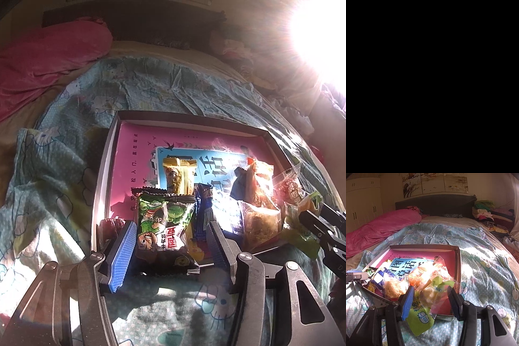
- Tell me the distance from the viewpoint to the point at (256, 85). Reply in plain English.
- It's roughly 130.2 cm from the lens.
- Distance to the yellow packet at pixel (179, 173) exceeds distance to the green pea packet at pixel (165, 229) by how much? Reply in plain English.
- 6.8 cm, approximately.
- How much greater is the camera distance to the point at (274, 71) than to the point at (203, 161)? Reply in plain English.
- Looks like 98.9 cm.
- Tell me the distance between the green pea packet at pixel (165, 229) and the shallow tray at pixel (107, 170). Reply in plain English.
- Just about 11.8 cm.
